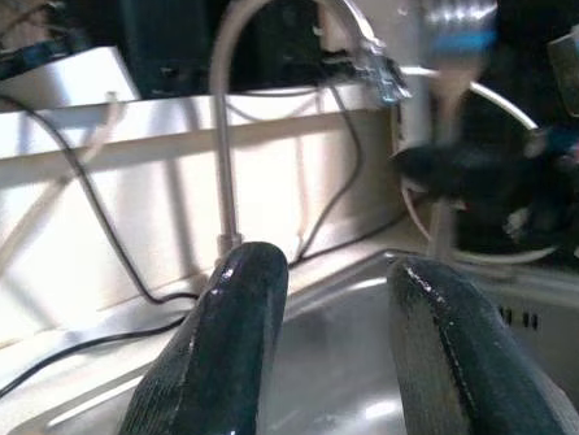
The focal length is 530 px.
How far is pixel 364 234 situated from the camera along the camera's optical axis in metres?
0.809

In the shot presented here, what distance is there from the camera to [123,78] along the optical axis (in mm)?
469

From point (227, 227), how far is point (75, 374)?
20.5 centimetres

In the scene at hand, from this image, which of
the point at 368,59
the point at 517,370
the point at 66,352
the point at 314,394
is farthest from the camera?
the point at 314,394

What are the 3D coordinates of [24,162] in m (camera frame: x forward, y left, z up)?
(0.452, 0.232, 0.047)

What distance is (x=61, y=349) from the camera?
0.491 meters

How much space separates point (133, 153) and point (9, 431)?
272 millimetres

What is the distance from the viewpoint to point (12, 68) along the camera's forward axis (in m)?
0.441

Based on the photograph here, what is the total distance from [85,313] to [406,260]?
0.489 m

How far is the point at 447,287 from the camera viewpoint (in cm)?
8.0

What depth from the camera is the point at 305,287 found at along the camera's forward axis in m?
0.633

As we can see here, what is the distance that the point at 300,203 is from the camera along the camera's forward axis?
0.730 metres

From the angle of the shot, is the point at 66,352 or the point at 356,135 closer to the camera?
the point at 66,352

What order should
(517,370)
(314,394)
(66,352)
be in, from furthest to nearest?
1. (314,394)
2. (66,352)
3. (517,370)

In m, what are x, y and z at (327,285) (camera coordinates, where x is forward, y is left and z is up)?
(0.640, -0.046, -0.085)

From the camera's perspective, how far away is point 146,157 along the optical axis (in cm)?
54.2

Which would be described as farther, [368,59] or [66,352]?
[66,352]

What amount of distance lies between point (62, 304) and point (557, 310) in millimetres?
518

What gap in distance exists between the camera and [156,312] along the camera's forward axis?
1.842 feet

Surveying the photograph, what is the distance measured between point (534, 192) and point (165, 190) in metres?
0.396

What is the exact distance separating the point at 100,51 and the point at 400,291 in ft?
1.418

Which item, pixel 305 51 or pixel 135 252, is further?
pixel 305 51

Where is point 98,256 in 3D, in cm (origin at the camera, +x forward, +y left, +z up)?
(51.7, 19.1, -4.0)
